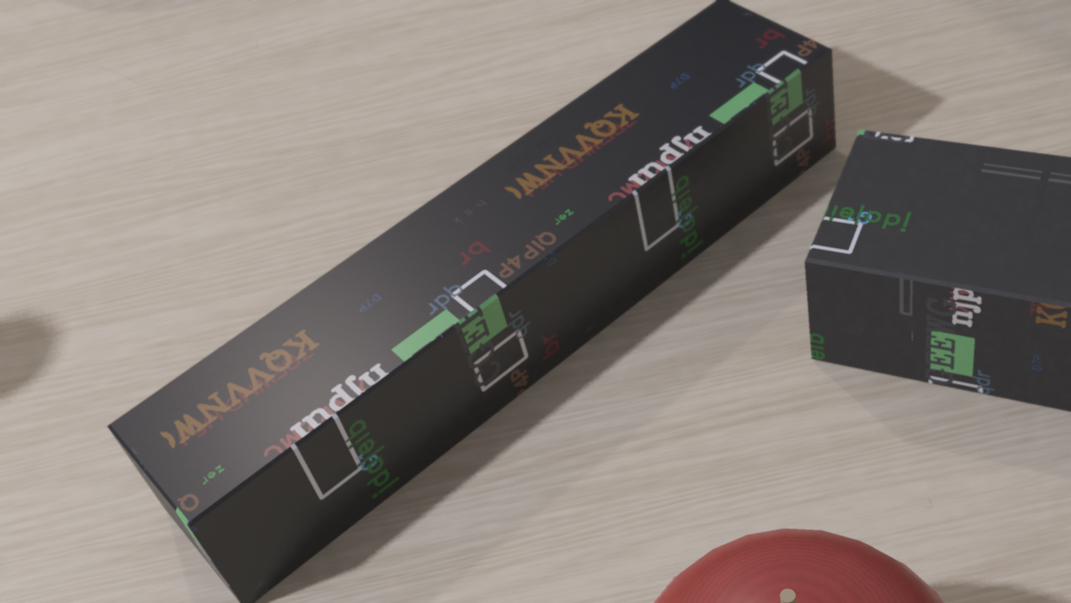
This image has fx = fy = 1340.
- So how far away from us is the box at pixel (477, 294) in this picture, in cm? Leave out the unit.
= 32.7
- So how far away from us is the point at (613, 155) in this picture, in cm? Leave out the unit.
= 35.1
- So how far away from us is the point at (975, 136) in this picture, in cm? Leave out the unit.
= 38.3
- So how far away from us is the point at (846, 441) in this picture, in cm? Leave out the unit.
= 32.2
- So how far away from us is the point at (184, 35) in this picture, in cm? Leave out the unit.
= 50.1
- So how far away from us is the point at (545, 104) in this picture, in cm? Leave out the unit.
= 43.1
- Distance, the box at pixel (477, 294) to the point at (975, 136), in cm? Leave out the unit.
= 15.7
